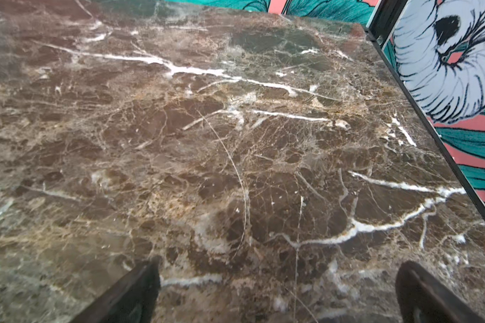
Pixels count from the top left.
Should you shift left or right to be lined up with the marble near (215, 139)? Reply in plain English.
To grasp the marble near (215, 139), the jaws have to slide left.

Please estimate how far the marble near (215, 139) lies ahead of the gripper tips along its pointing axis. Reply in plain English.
For the fingertips to be even with the marble near (215, 139), the arm must advance 13.2 centimeters.

